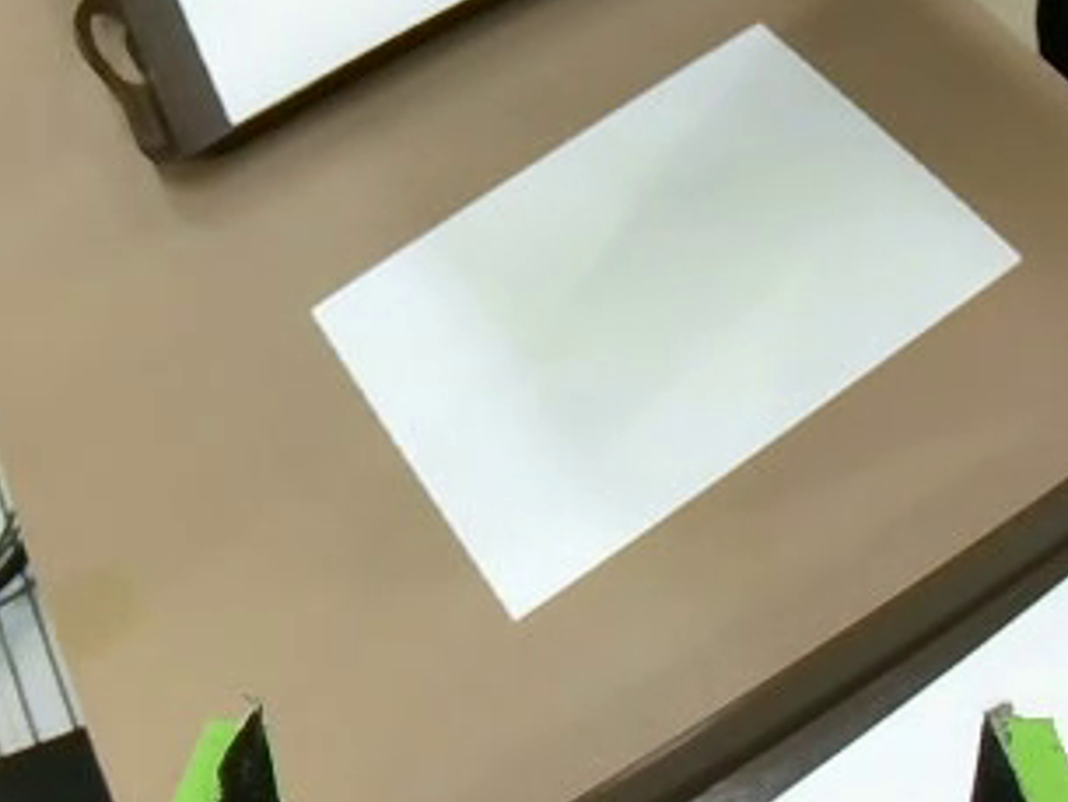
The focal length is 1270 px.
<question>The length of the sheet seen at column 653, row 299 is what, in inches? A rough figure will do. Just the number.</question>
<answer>11</answer>
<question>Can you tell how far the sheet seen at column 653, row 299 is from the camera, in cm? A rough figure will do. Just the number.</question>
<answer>62</answer>
